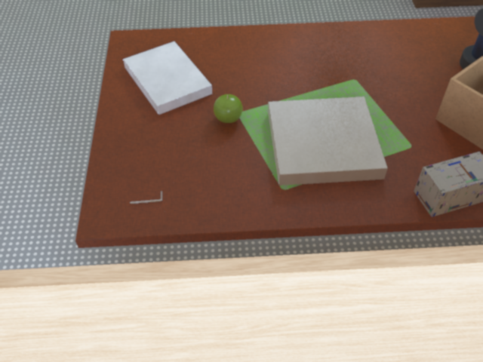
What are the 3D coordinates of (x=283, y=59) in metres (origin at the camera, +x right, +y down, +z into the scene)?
(0.109, -0.315, 1.386)

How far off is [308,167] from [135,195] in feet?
1.19

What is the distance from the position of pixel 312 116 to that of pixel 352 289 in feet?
2.29

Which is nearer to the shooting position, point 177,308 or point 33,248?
point 177,308

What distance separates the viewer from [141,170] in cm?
114.8

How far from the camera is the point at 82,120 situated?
7.160 feet

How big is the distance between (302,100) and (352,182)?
23.6cm

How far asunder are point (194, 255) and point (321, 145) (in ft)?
2.56

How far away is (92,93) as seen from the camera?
2.29m

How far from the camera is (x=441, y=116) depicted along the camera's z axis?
4.014 ft

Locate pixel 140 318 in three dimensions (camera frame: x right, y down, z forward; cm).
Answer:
(-10.8, 14.8, 57.4)

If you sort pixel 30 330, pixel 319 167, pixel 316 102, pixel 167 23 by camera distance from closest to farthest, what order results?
pixel 30 330 → pixel 319 167 → pixel 316 102 → pixel 167 23

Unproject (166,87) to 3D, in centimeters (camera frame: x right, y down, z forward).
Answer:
(-18.0, -22.5, 127.9)

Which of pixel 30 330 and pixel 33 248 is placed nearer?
pixel 30 330

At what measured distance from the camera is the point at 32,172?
6.582 ft

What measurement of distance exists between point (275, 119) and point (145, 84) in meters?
0.34

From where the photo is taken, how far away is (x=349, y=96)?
4.242 feet

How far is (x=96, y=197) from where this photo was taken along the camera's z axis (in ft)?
3.62

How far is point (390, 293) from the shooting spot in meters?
0.56

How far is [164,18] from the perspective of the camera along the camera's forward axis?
263.7cm

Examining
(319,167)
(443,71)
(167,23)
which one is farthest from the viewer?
(167,23)

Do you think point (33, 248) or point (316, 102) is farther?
point (33, 248)

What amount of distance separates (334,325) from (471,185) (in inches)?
21.49
